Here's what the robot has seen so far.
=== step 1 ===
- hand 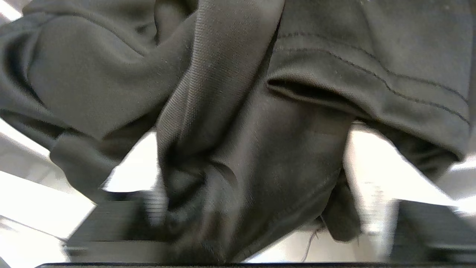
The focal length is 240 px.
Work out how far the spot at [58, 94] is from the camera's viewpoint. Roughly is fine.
10 cm
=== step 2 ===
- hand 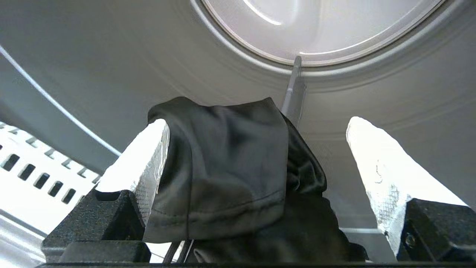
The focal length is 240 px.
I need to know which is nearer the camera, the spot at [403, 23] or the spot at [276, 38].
the spot at [403, 23]
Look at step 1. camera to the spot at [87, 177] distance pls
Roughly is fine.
11 cm
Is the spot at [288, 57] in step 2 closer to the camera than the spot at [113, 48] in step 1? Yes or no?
no
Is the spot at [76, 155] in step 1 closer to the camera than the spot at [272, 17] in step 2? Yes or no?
yes
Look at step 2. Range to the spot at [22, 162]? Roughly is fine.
16 cm
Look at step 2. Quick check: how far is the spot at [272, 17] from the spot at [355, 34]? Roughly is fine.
21 cm
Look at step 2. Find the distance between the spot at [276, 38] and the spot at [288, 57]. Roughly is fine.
6 cm
